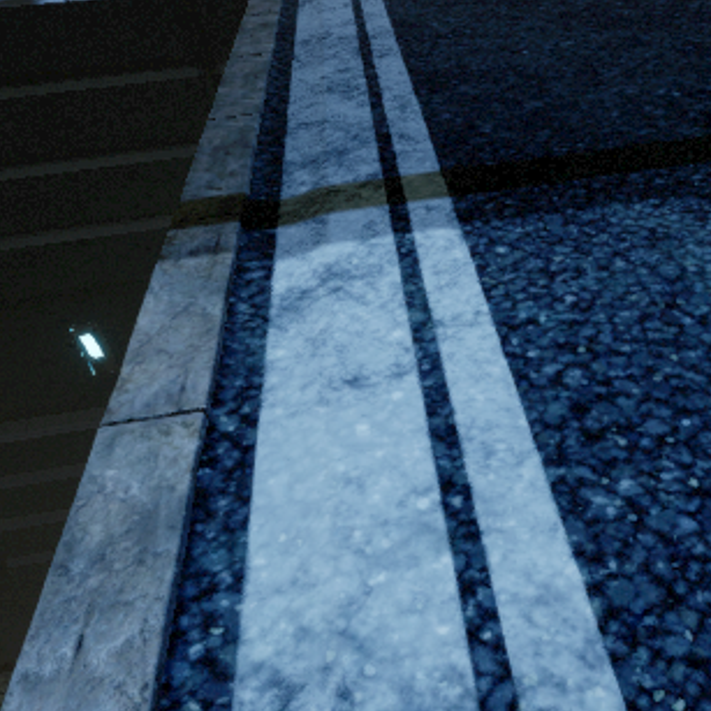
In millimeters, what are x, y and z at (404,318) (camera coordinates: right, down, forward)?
(172, -112, 2350)

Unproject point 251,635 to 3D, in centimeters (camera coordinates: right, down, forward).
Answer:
(-20, 57, 154)

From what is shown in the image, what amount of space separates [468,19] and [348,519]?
4745mm

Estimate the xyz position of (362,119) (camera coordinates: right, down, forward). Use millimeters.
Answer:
(75, -1210, 3943)

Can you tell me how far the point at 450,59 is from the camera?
15.3ft

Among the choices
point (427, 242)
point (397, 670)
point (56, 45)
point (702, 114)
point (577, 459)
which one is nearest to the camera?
point (397, 670)

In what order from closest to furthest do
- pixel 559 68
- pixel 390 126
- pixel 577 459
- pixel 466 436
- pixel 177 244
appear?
pixel 577 459 < pixel 466 436 < pixel 177 244 < pixel 390 126 < pixel 559 68

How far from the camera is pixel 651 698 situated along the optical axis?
3.98 ft

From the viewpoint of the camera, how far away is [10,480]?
13.5 m

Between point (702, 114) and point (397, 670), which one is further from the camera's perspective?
point (702, 114)

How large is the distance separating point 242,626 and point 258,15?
5.71 meters

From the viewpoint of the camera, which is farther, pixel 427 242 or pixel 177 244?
pixel 177 244

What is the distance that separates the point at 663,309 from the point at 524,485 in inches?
33.4

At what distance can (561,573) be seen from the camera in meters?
1.46

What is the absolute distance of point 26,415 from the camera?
1292 cm

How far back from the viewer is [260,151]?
12.5 ft

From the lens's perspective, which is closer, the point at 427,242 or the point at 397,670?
the point at 397,670

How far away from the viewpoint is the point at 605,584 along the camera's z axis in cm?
142

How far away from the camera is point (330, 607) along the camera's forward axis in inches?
60.0

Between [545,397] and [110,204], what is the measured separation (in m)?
9.71

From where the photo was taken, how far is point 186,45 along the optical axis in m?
9.54

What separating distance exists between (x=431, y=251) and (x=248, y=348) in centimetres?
75

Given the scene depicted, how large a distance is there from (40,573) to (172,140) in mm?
8805
